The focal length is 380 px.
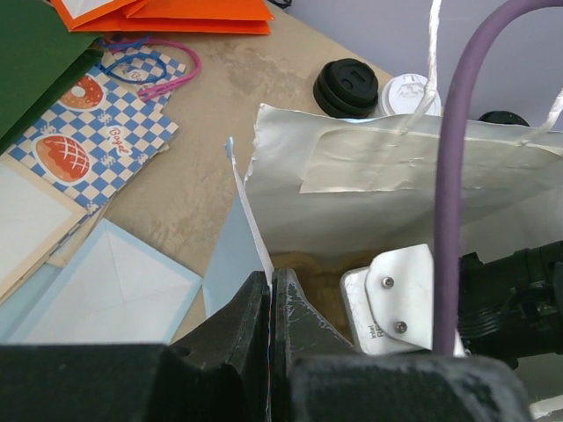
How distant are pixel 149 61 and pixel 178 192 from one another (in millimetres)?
172

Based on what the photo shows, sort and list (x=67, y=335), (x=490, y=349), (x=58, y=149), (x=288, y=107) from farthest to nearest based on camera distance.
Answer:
(x=288, y=107), (x=58, y=149), (x=67, y=335), (x=490, y=349)

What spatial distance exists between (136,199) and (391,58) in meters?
0.469

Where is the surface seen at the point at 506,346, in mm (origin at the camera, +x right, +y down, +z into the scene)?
(119, 72, 193)

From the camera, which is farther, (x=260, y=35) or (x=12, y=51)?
(x=260, y=35)

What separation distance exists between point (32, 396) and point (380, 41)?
66.8cm

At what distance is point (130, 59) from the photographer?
44.8cm

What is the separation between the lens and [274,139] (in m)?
0.166

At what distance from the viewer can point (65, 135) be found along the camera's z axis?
0.371m

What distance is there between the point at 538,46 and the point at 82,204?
2.012ft

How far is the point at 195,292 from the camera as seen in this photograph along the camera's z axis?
1.197 ft

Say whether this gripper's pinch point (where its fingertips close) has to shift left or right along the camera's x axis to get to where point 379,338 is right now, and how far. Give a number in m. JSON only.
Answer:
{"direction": "right", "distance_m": 0.046}

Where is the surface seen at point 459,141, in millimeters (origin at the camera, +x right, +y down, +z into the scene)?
(52, -20, 108)

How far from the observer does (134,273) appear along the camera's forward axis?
342 millimetres

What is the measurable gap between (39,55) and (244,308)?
1.278ft

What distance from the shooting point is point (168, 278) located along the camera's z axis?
356 mm

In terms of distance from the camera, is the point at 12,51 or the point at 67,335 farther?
the point at 12,51

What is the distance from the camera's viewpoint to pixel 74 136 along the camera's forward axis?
0.374 metres

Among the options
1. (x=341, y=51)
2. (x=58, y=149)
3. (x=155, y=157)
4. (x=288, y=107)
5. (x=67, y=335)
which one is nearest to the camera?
(x=67, y=335)

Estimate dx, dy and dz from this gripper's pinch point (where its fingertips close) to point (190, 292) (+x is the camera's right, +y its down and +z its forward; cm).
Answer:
(-8.4, 5.1, 21.4)

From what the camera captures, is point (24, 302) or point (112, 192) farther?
point (112, 192)

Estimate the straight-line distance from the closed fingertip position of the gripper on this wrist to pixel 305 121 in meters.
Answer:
0.067

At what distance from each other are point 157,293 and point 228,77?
0.289m

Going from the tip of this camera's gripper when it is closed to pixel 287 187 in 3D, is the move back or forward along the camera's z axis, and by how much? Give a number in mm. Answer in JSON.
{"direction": "forward", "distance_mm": 46}

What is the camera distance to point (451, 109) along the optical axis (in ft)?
0.361

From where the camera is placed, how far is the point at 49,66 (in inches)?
14.46

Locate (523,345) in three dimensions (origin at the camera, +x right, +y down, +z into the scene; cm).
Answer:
(12.4, 6.9, 18.7)
